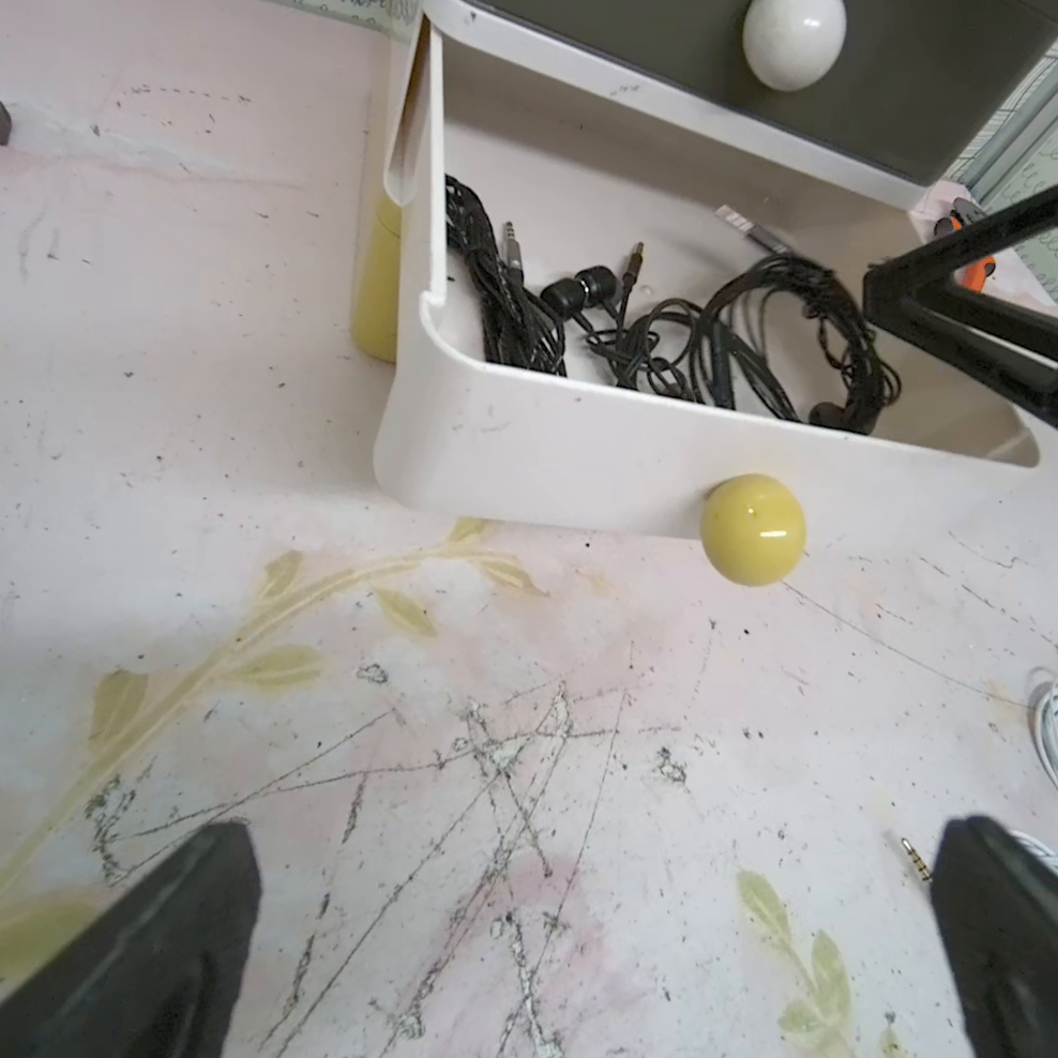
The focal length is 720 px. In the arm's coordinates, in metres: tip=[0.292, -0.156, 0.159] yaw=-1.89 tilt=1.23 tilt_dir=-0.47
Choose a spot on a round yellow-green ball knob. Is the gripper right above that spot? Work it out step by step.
Round yellow-green ball knob: pixel (755, 530)
Spot straight below the gripper: (397, 1006)
Offset right in the picture ≈ 0.058 m
Offset up in the picture ≈ 0.086 m
Picture right, in the arm's axes = (cos(yaw), sin(yaw)) = (cos(-1.89), sin(-1.89)) = (-0.314, -0.949)
Picture up, in the arm's axes = (-sin(yaw), cos(yaw)) = (0.949, -0.314)
Move = offset right × picture right + offset up × picture up = 0.058 × (-0.314, -0.949) + 0.086 × (0.949, -0.314) = (0.063, -0.082) m
New position = tip + move = (0.292, -0.156) + (0.063, -0.082) = (0.355, -0.238) m
Distance to move = √(0.063² + (-0.082)²) = 0.103 m
Lined up (within 0.02 m)? 0.103 ≥ 0.02, so no
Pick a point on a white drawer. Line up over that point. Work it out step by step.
White drawer: pixel (570, 450)
Spot straight below the gripper: (397, 1006)
Offset right in the picture ≈ 0.005 m
Offset up in the picture ≈ 0.094 m
Picture right, in the arm's axes = (cos(yaw), sin(yaw)) = (cos(-1.89), sin(-1.89)) = (-0.314, -0.949)
Picture up, in the arm's axes = (-sin(yaw), cos(yaw)) = (0.949, -0.314)
Move = offset right × picture right + offset up × picture up = 0.005 × (-0.314, -0.949) + 0.094 × (0.949, -0.314) = (0.088, -0.034) m
New position = tip + move = (0.292, -0.156) + (0.088, -0.034) = (0.380, -0.190) m
Distance to move = √(0.088² + (-0.034)²) = 0.094 m
Lined up before moving (within 0.02 m)? 0.094 ≥ 0.02, so no
